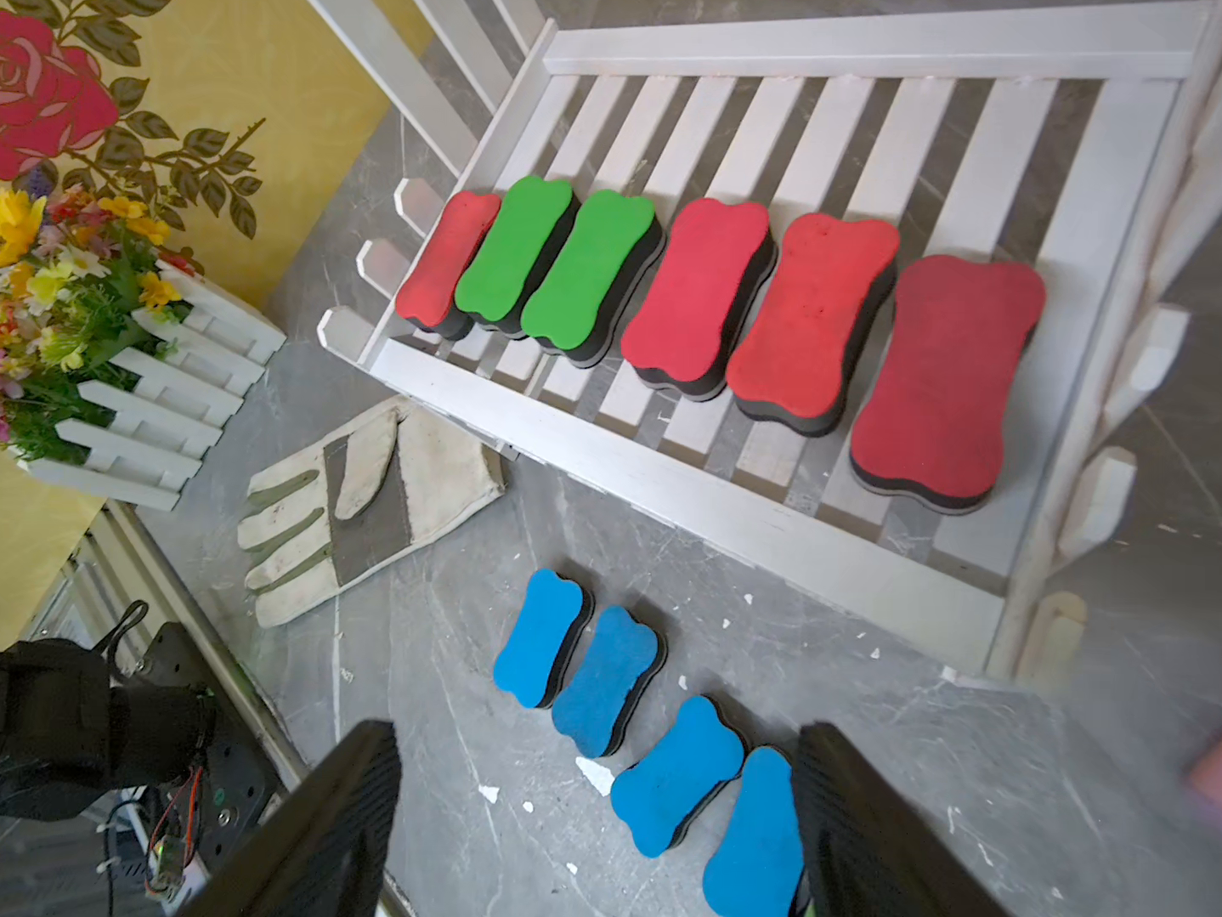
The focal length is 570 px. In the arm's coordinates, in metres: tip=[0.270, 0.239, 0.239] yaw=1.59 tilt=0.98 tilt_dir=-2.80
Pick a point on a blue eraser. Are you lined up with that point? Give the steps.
Blue eraser: at (665, 789)
Where the gripper would land if lowered vertically: (785, 731)
Offset right in the image ≈ -0.057 m
Offset up in the image ≈ -0.025 m
Image right, in the arm's axes = (cos(yaw), sin(yaw)) = (cos(1.59), sin(1.59)) = (-0.019, 1.000)
Image up, in the arm's axes = (-sin(yaw), cos(yaw)) = (-1.000, -0.019)
Move = offset right × image right + offset up × image up = -0.057 × (-0.019, 1.000) + (-0.025) × (-1.000, -0.019) = (0.026, -0.057) m
New position = tip + move = (0.270, 0.239) + (0.026, -0.057) = (0.296, 0.182) m
Length of the move = √(0.026² + (-0.057)²) = 0.063 m
Lined up (within 0.02 m)? 0.063 ≥ 0.02, so no
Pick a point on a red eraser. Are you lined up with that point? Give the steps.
Red eraser: at (926, 441)
Where the gripper would land if lowered vertically: (785, 731)
Offset right in the image ≈ 0.070 m
Offset up in the image ≈ 0.073 m
Image right, in the arm's axes = (cos(yaw), sin(yaw)) = (cos(1.59), sin(1.59)) = (-0.019, 1.000)
Image up, in the arm's axes = (-sin(yaw), cos(yaw)) = (-1.000, -0.019)
Move = offset right × image right + offset up × image up = 0.070 × (-0.019, 1.000) + 0.073 × (-1.000, -0.019) = (-0.074, 0.069) m
New position = tip + move = (0.270, 0.239) + (-0.074, 0.069) = (0.196, 0.308) m
Length of the move = √((-0.074)² + 0.069²) = 0.101 m
Lined up (within 0.02 m)? 0.101 ≥ 0.02, so no
